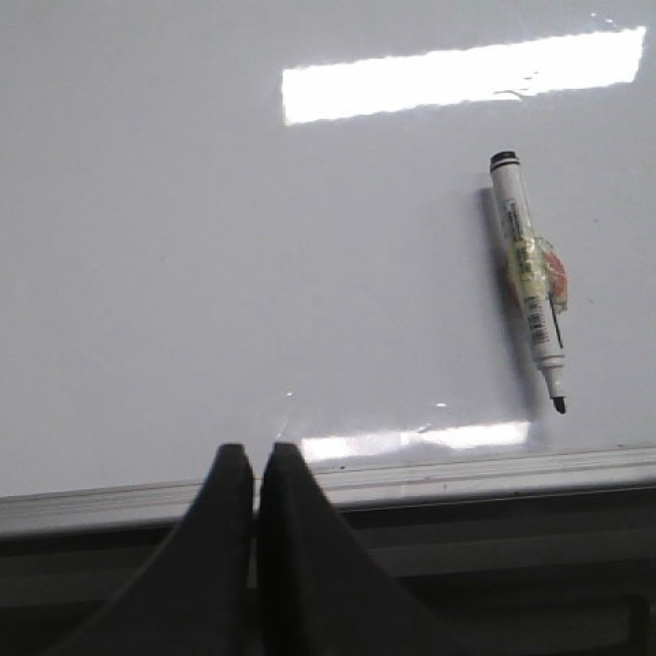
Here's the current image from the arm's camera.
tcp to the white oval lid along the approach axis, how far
I don't see the white oval lid anywhere in the frame.

Where in the image can you see a marker?
529,278

